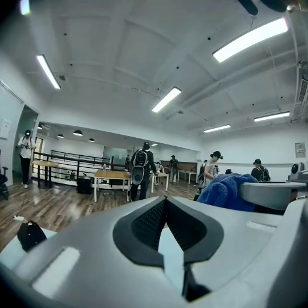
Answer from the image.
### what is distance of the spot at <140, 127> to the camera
Approximately 3.87m

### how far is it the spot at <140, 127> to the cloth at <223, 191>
Approximately 4.01m

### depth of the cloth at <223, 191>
Approximately 0.10m

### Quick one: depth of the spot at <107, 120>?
Approximately 3.31m

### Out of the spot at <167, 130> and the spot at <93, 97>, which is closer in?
The spot at <93, 97>

